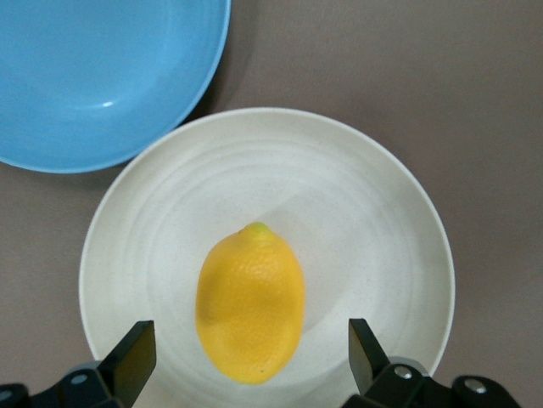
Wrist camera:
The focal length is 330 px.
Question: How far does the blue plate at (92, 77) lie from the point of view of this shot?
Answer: 199mm

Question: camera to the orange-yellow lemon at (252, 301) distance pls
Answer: 165mm

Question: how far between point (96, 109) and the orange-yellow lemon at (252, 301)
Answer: 150mm

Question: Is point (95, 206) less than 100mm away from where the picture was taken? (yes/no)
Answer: no

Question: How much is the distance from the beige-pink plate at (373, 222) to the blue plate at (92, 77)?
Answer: 194mm

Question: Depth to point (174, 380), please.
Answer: 213mm

